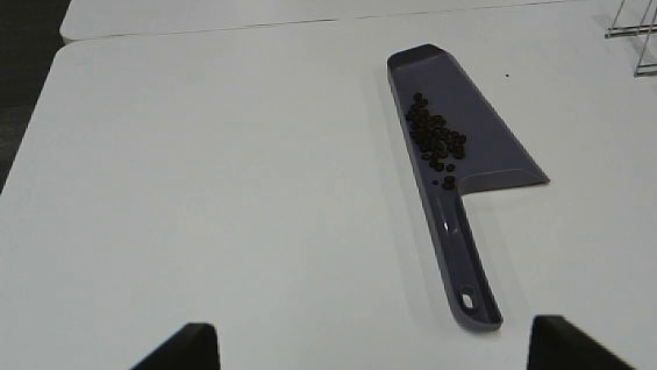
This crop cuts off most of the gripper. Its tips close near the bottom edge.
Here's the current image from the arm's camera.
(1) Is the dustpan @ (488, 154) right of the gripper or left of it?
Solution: right
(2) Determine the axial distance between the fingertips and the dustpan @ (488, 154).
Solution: About 16.3 inches along the axis.
